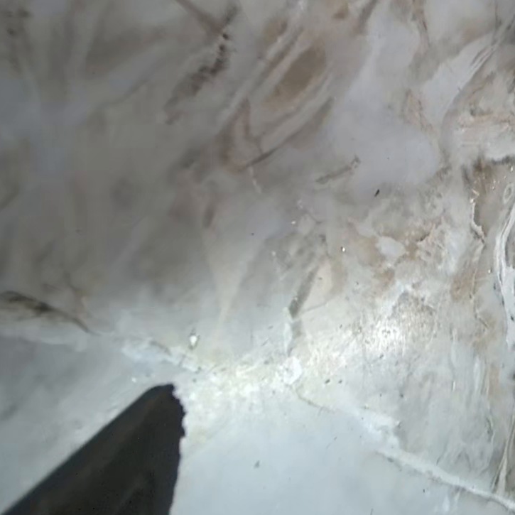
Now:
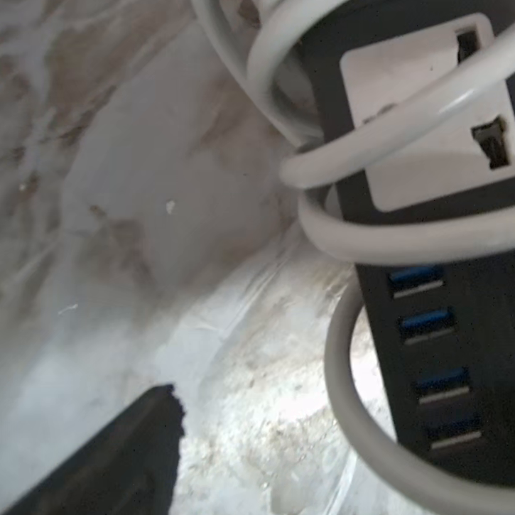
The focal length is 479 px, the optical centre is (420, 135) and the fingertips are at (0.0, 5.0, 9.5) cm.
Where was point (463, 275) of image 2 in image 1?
out of view
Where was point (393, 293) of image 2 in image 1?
out of view
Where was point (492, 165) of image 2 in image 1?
out of view
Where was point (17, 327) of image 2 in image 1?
[354, 37]
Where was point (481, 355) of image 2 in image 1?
out of view
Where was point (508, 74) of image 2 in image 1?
out of view
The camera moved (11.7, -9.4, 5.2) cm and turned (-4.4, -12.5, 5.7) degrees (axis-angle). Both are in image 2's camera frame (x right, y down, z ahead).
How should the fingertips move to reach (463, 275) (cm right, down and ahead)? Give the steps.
Match in image 1: out of view, so can't triangulate
Depth by eye ≈ 9.9 cm
Right of the camera ≈ 0.9 cm
Down from the camera ≈ 2.7 cm
Offset = (right, down, depth) - fingertips = (0.9, 2.7, 9.9) - (0.0, 5.0, 9.5) = (0.9, -2.3, 0.4) cm
Would the fingertips close on that exact spot? no
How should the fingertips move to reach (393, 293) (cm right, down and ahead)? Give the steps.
Match in image 1: out of view, so can't triangulate
Depth by eye ≈ 9.9 cm
Right of the camera ≈ -0.6 cm
Down from the camera ≈ 3.0 cm
Offset = (right, down, depth) - fingertips = (-0.6, 3.0, 9.9) - (0.0, 5.0, 9.5) = (-0.6, -2.0, 0.4) cm
Would the fingertips close on that exact spot? maybe
